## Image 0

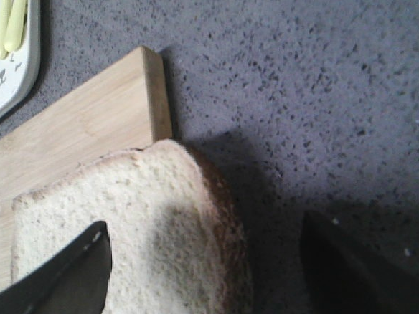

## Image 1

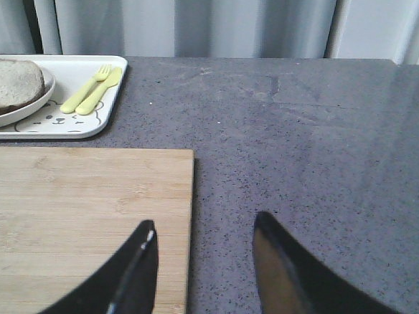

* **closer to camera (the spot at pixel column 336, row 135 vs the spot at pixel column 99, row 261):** spot at pixel column 99, row 261
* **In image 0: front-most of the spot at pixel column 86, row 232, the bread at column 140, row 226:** spot at pixel column 86, row 232
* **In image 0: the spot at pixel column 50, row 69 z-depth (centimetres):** 29
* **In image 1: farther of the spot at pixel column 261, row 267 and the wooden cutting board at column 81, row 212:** wooden cutting board at column 81, row 212
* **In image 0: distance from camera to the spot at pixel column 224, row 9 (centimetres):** 19
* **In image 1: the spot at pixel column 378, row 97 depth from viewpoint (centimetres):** 58
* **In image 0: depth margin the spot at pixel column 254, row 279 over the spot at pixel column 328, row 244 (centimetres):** 6
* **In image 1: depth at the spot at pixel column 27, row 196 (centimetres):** 36
